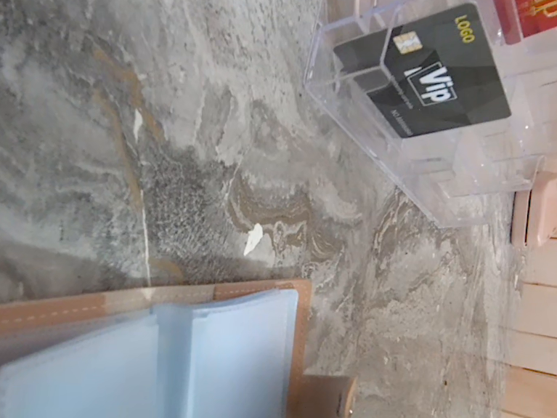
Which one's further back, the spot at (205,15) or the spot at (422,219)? spot at (422,219)
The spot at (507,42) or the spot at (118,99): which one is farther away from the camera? spot at (507,42)
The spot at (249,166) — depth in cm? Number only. 17.2
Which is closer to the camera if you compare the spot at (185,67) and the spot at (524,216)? spot at (185,67)
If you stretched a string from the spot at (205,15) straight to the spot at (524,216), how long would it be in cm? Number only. 47.6
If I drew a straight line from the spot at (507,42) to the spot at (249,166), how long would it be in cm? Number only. 15.0
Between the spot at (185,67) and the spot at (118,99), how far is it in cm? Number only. 2.6
